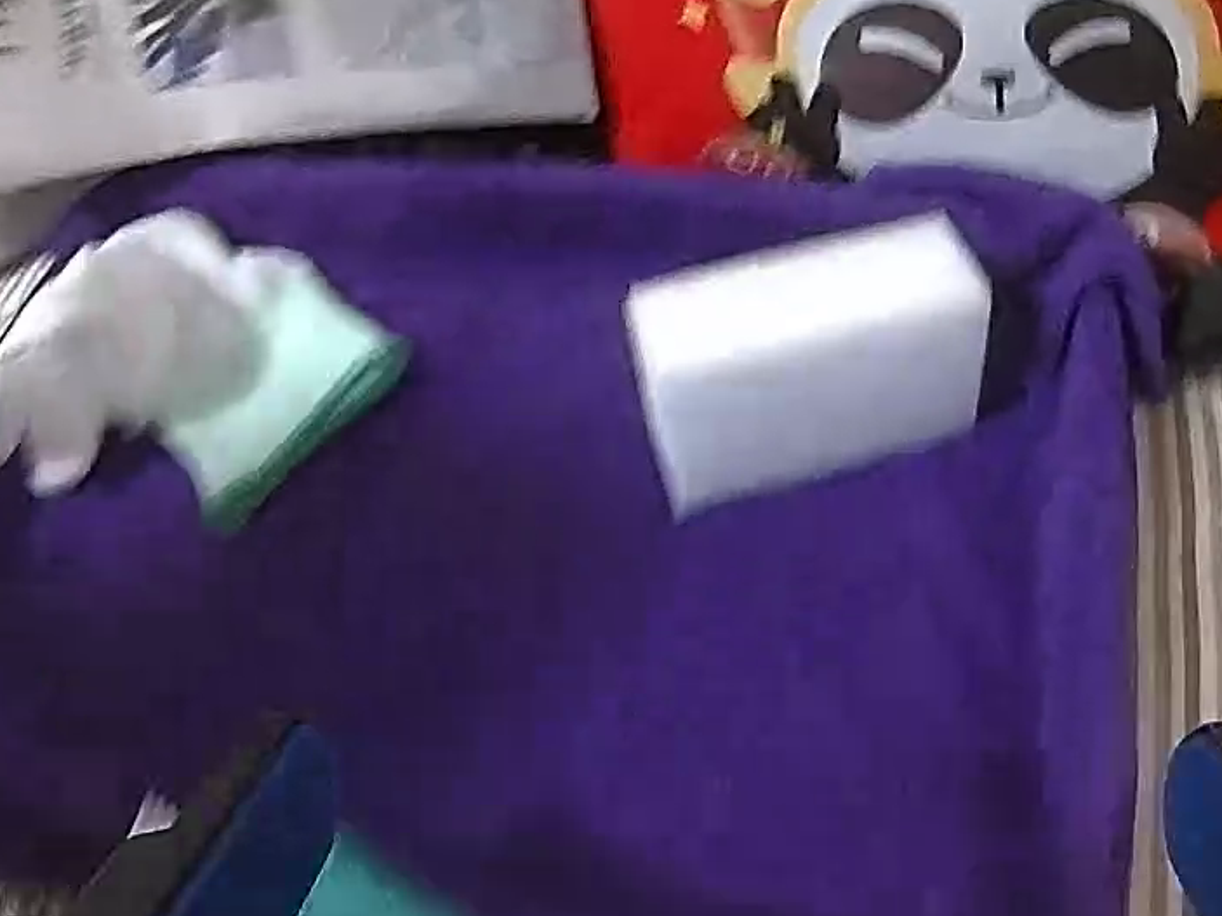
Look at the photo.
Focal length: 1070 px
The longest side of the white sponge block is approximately 81 mm.
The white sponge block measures 56 mm across.
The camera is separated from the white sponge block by 235 mm.
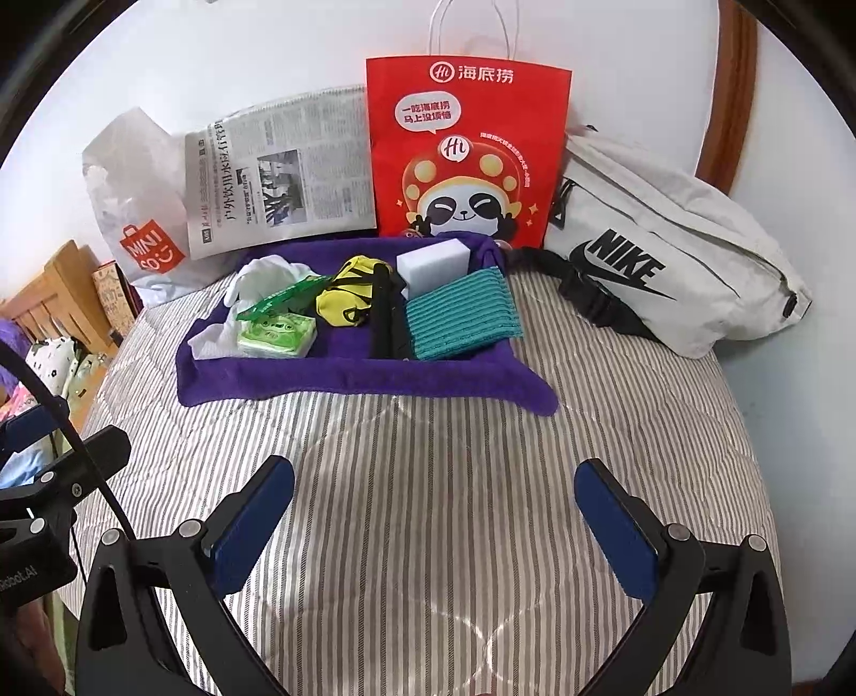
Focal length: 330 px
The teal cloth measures 103 mm across.
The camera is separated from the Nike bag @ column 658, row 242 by 290 mm.
